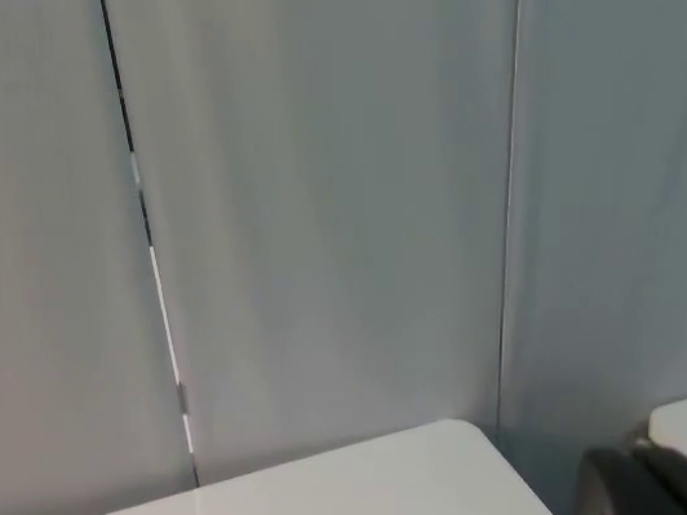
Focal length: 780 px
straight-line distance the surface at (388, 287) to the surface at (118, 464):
0.376m.
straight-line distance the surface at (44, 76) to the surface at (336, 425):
0.525m.
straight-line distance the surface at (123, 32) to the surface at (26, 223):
0.206m.
